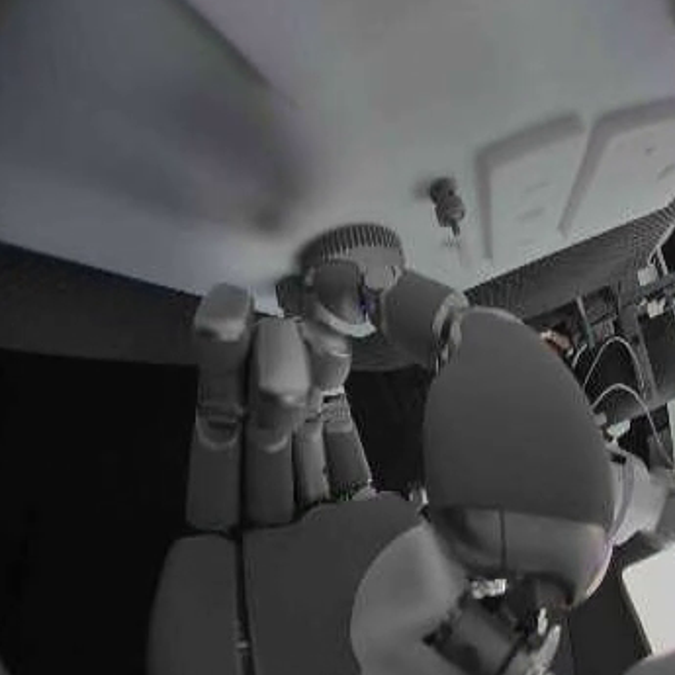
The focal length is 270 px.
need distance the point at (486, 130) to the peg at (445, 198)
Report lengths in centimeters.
3.0 centimeters
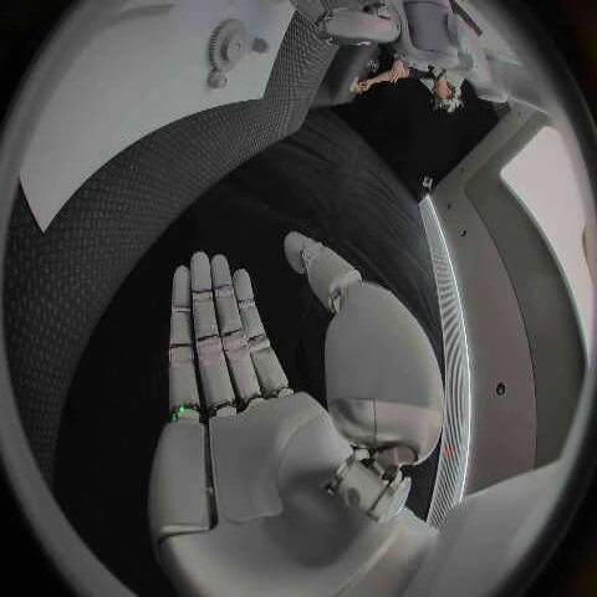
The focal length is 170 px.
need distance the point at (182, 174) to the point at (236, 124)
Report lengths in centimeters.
14.2 centimeters
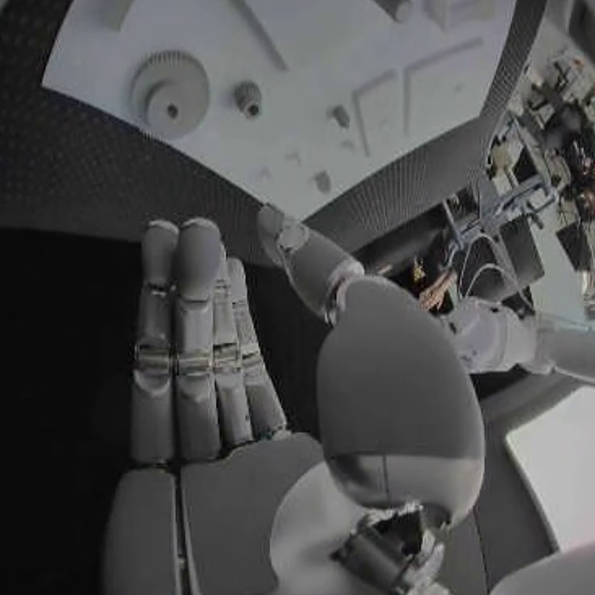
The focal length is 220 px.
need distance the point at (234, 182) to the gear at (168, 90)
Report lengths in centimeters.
12.9 centimeters
